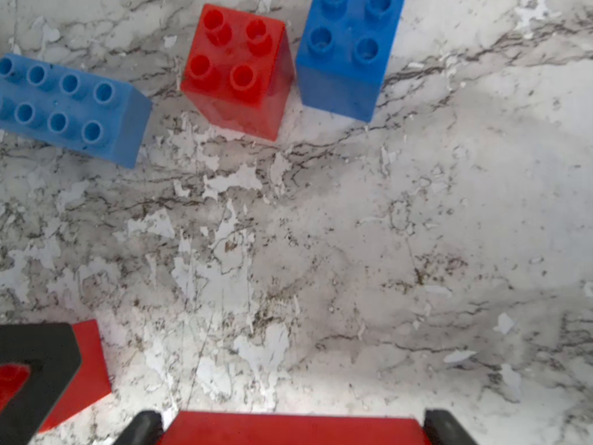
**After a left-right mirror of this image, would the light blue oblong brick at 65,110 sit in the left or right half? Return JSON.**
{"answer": "right"}

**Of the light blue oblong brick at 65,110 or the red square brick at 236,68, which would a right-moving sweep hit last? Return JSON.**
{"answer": "the red square brick"}

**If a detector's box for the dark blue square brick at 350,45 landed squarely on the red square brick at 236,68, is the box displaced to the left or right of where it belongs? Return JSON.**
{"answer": "left"}

